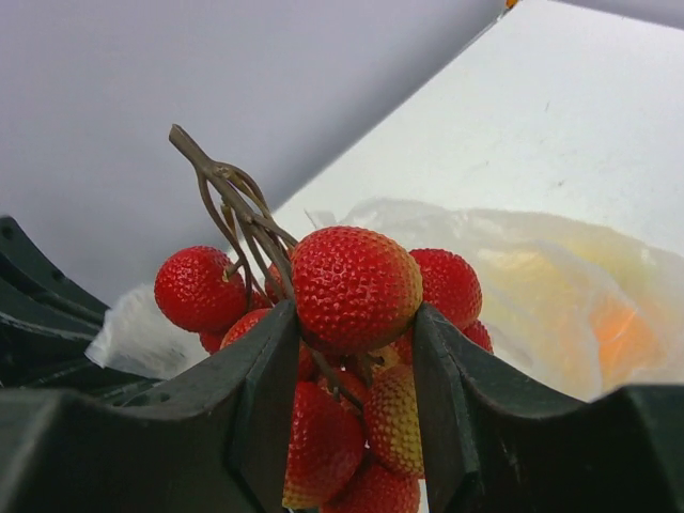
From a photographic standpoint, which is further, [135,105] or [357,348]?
[135,105]

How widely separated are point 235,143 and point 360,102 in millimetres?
213

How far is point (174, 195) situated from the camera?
2.096 ft

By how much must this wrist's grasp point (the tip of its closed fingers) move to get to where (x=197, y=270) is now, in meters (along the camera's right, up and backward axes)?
(-0.063, 0.012, -0.041)

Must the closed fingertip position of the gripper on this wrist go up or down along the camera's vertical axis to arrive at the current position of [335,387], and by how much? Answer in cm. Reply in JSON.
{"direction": "down", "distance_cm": 2.8}

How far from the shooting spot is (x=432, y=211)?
565 mm

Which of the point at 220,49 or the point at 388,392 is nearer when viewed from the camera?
the point at 388,392

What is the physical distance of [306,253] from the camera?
5.21 inches

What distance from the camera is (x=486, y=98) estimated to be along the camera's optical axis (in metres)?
0.65

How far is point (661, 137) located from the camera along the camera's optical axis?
1.650ft

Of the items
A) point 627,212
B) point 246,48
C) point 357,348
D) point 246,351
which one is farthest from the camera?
point 246,48

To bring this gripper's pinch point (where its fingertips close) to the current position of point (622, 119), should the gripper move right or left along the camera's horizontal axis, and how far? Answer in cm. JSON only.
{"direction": "right", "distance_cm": 33.2}

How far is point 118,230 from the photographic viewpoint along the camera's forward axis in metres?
0.62

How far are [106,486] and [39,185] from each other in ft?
1.98

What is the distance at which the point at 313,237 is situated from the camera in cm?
13.6

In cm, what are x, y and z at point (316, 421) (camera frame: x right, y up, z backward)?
(-0.8, -5.4, -15.1)

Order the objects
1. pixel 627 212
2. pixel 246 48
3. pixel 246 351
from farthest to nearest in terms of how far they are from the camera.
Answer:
pixel 246 48
pixel 627 212
pixel 246 351

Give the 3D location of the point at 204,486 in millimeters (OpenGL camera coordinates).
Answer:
(-18, -30, -61)

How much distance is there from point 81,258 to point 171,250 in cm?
11.4

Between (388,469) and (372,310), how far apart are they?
0.07 m

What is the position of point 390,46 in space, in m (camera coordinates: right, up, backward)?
(0.075, 0.323, -0.707)

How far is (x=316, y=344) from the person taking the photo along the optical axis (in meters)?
0.13

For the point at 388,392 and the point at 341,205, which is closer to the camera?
the point at 388,392

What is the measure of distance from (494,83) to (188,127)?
427 mm

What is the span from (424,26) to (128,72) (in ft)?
1.46

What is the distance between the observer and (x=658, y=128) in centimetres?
50.9

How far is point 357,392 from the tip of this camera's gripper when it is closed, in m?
0.04
